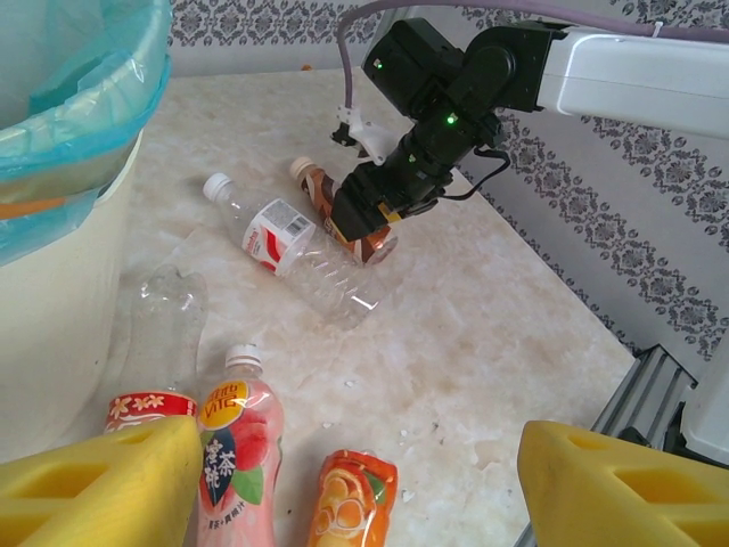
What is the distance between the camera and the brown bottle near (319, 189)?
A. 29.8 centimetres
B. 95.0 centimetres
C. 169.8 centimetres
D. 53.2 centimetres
D. 53.2 centimetres
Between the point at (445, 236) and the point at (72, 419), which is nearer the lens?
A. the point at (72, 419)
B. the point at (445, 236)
A. the point at (72, 419)
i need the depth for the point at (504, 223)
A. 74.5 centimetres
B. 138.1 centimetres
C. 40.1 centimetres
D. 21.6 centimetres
A. 74.5 centimetres
